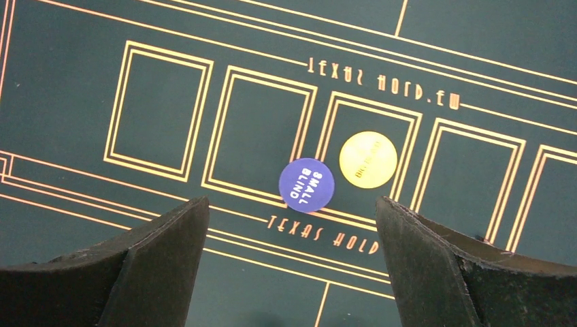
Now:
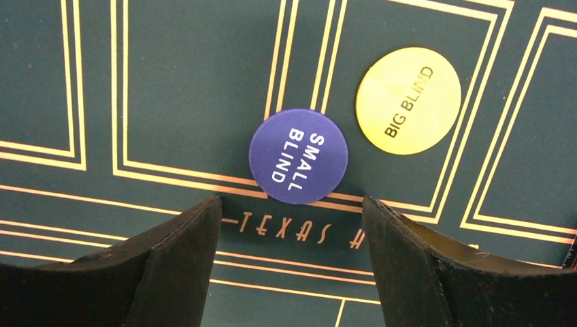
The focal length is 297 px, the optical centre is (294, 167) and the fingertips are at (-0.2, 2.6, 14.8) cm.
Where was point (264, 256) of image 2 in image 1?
[280, 245]
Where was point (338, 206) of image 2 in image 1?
[327, 217]
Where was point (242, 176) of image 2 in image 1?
[273, 193]
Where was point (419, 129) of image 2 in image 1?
[374, 174]
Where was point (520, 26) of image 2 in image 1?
[426, 126]
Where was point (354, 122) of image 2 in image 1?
[338, 168]
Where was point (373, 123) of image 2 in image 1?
[349, 169]
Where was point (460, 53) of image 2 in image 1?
[395, 136]
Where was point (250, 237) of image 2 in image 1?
[273, 232]
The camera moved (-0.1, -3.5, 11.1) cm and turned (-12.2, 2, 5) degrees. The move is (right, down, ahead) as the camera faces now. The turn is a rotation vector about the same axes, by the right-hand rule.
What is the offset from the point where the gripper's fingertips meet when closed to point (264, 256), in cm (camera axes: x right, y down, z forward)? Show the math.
Match in image 1: (280, 245)
Lens distortion: small
With the camera's turn undone = (280, 245) rotated by (12.2, -2, -5) degrees = (274, 182)
Shift in y = 182 - 256 = -74 px
Pixels from centre = 182 - 167 = 15 px
Depth = (focal length * move down - pixels from centre * move ahead) / shift = (297 * (-3.5) - 15 * 11.1) / (-74) = (-1039.5 - 166.5) / (-74) = -1206 / (-74) = 16.3 cm
Right of the camera = (x - centre x) * depth / focal length = (264 - 294) * 16.3 / 297 = -1.6 cm
Down from the camera = (y - centre y) * depth / focal length = (256 - 167) * 16.3 / 297 = 4.9 cm
Offset = (right, down, depth) - fingertips = (-1.6, 4.9, 16.3) - (-0.2, 2.6, 14.8) = (-1.4, 2.3, 1.5) cm
Is that point where the fingertips would close? no
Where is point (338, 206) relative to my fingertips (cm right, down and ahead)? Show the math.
Match in image 1: (327, 217)
Lens distortion: small
With the camera's turn undone = (327, 217) rotated by (12.2, -2, -5) degrees = (318, 151)
Shift in y = 151 - 206 = -55 px
Pixels from centre = 151 - 167 = -16 px
Depth = (focal length * move down - pixels from centre * move ahead) / shift = (297 * (-3.5) - (-16) * 11.1) / (-55) = (-1039.5 - (-177.6)) / (-55) = -861.9 / (-55) = 15.7 cm
Right of the camera = (x - centre x) * depth / focal length = (338 - 294) * 15.7 / 297 = 2.3 cm
Down from the camera = (y - centre y) * depth / focal length = (206 - 167) * 15.7 / 297 = 2.1 cm
Offset = (right, down, depth) - fingertips = (2.3, 2.1, 15.7) - (-0.2, 2.6, 14.8) = (2.5, -0.5, 0.9) cm
Is that point where the fingertips would close? maybe
